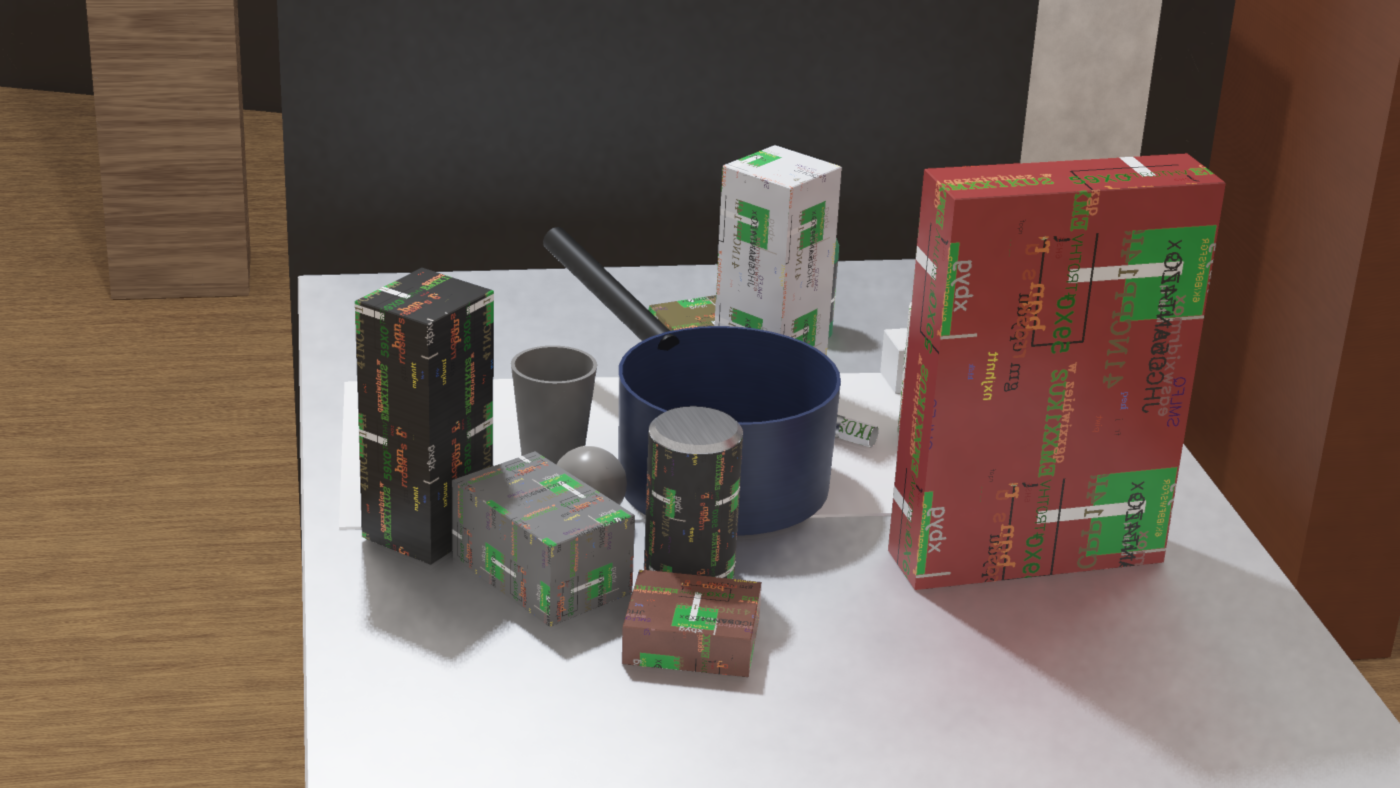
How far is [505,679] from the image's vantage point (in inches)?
57.01

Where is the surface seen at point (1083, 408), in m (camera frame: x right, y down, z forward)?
(0.271, 0.010, 1.539)

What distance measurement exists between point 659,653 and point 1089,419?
35.2cm

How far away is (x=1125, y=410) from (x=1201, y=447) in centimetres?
169.3

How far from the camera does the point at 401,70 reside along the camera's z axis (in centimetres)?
207.0

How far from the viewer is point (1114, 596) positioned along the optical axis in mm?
1577

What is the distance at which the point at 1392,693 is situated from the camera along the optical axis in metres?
2.90

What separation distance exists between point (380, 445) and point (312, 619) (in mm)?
135

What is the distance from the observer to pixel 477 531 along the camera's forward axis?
5.074 ft

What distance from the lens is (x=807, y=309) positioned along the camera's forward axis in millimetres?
1786

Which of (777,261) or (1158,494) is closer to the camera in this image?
(1158,494)

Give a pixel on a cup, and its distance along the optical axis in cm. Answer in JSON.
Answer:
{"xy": [553, 399], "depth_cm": 164.1}

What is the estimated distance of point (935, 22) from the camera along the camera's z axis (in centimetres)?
214.0

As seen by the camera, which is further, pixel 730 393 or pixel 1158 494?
pixel 730 393

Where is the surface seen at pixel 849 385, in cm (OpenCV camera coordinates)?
(12.8, -0.7, 186.1)

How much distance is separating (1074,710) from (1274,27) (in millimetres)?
1687

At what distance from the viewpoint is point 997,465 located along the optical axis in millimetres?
1541

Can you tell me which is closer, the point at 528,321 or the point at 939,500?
the point at 939,500
